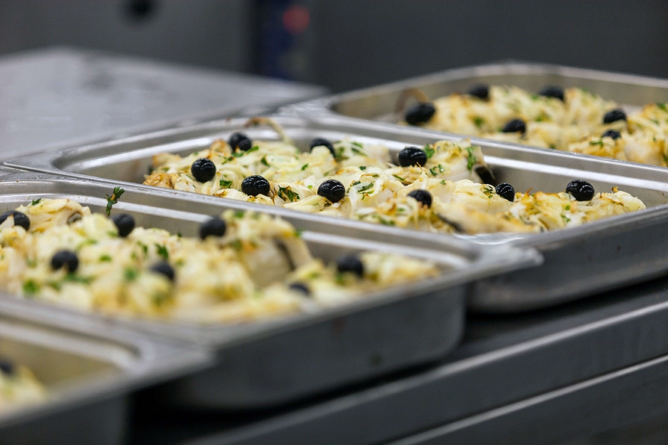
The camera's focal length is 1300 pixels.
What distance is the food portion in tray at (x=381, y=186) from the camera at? 99.8 cm
